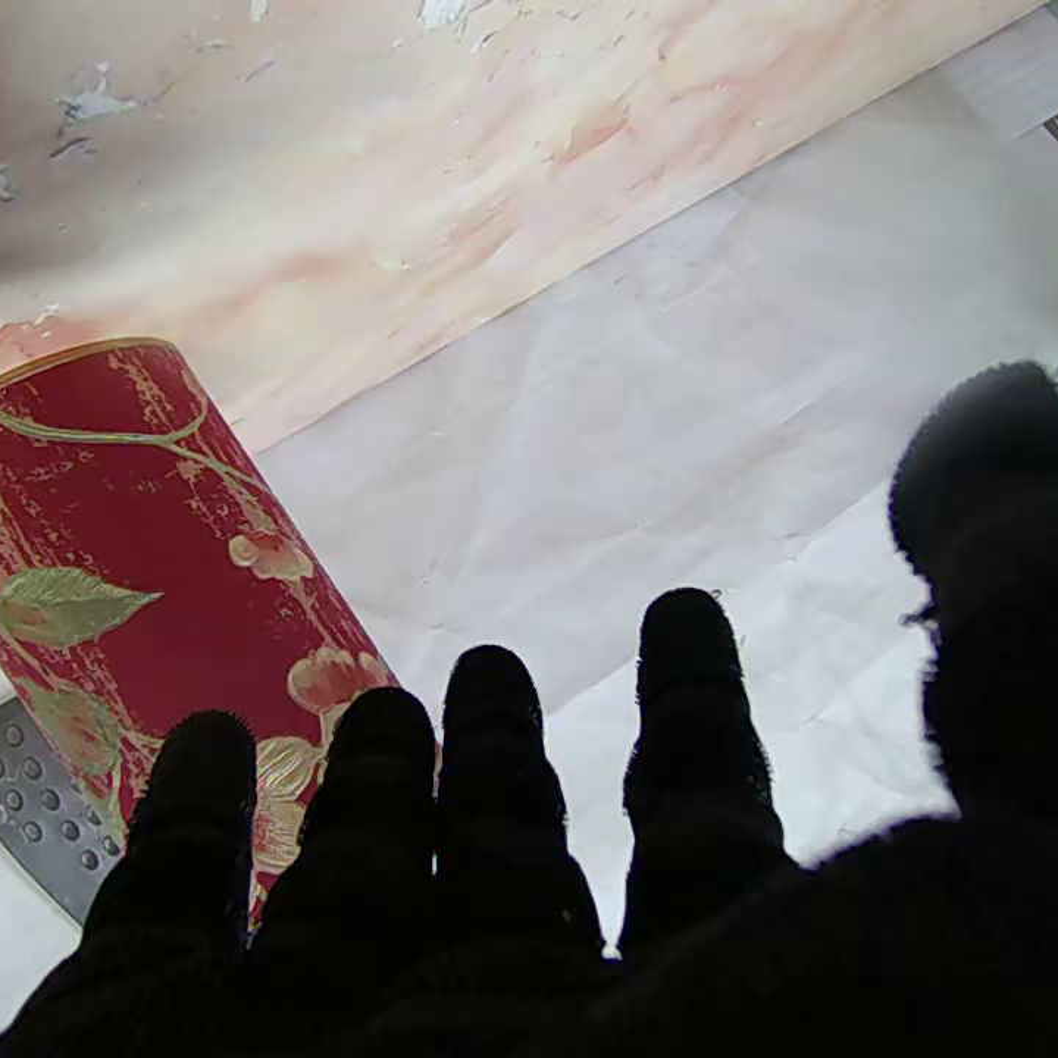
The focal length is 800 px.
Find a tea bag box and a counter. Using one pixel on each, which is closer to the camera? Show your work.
Tea bag box: pixel (127, 588), depth ≈ 22.8 cm
Counter: pixel (376, 221), depth ≈ 27.8 cm
Depths: 22.8 < 27.8
Closer to the camera: tea bag box
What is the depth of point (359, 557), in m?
0.49
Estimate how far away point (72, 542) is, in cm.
22.7
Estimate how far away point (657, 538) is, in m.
0.56
